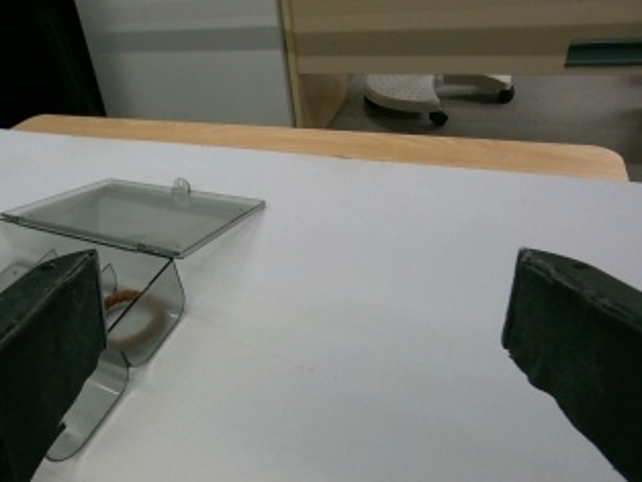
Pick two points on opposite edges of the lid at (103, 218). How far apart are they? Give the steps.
Physical size: about 18.7 cm
Endpoints: (5, 218), (244, 218)
Size in pixels = 244 - 5 = 239 px
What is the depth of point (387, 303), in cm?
28.1
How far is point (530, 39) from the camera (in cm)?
119.0
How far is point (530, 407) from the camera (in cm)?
21.6
